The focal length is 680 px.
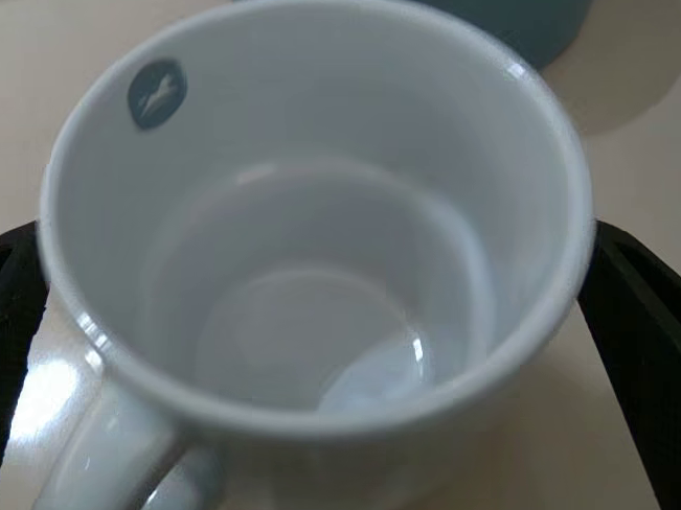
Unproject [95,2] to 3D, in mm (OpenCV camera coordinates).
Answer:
(-94, -96, 250)

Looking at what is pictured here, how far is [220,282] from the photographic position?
0.485 feet

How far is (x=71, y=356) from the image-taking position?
16.6 centimetres

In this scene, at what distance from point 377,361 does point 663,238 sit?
0.09 metres

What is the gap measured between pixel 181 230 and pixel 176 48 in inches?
1.42

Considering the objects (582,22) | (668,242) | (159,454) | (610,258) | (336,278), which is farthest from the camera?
(582,22)

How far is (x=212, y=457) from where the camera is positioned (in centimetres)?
9.2

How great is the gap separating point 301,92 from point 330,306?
5.0 cm

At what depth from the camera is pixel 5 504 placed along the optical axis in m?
0.15

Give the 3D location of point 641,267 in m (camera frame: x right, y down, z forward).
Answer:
(0.045, 0.002, 0.110)

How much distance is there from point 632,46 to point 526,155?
138 millimetres

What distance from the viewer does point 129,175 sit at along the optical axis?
118 mm

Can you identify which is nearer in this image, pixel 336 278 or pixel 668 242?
pixel 336 278

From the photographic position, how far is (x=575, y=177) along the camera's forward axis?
101mm

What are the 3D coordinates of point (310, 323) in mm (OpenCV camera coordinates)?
(-8, 16, 155)

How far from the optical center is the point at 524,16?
0.635 feet

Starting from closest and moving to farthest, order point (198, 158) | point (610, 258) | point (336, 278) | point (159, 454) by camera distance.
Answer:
point (159, 454), point (610, 258), point (198, 158), point (336, 278)

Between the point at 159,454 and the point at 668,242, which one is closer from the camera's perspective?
the point at 159,454

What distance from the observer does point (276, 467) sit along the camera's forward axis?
0.317ft

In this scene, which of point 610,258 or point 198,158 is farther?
point 198,158

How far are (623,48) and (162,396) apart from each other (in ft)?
0.66

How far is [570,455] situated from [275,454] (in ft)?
0.30

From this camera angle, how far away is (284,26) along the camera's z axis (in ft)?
0.40
